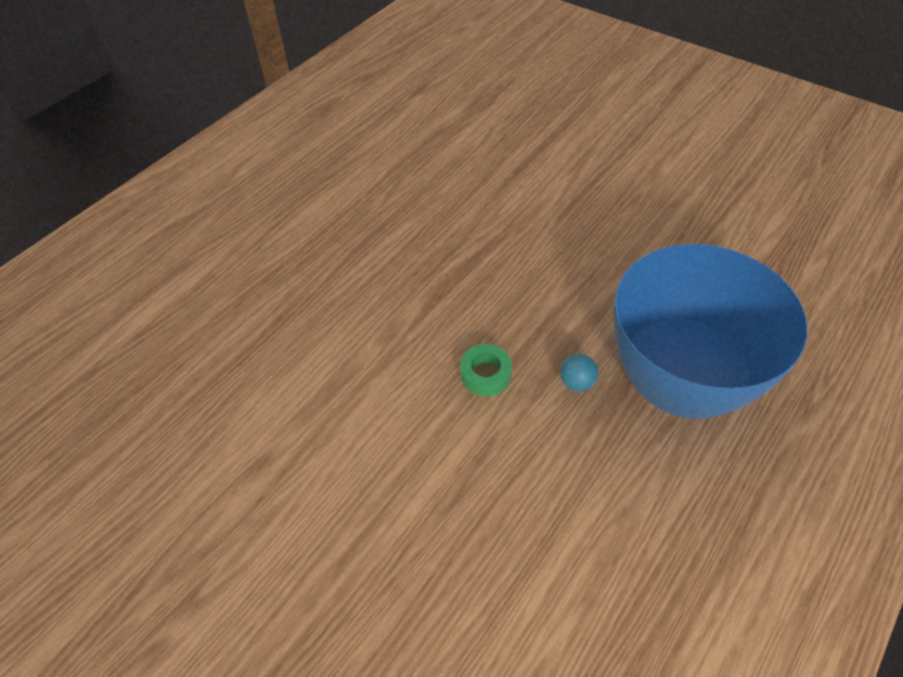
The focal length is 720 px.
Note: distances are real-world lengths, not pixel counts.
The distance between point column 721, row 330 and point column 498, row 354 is 25.4 cm.
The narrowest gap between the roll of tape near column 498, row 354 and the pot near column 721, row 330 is 11.1 cm.
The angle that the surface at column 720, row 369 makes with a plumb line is 90°.
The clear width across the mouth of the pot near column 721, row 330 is 18.0 cm.
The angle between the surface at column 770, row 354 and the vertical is 19°.
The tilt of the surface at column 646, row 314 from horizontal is 67°.
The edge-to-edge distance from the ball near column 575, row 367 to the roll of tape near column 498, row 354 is 5.1 cm.
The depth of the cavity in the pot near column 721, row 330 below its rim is 9.4 cm.
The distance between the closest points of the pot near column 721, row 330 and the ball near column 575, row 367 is 2.5 cm.
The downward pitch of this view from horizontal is 53°.
